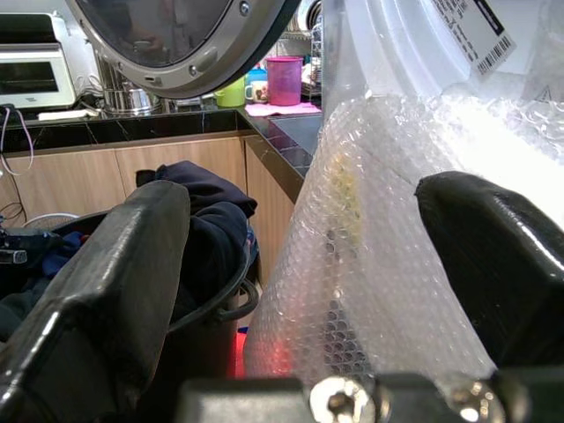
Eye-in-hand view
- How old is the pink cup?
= The photo can't show how old the pink cup is.
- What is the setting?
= A kitchen or pantry area
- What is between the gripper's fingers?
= Clear bubble wrap is between the fingers, but it's not clear whether they are gripping it.
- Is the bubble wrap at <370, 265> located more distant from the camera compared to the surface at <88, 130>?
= no
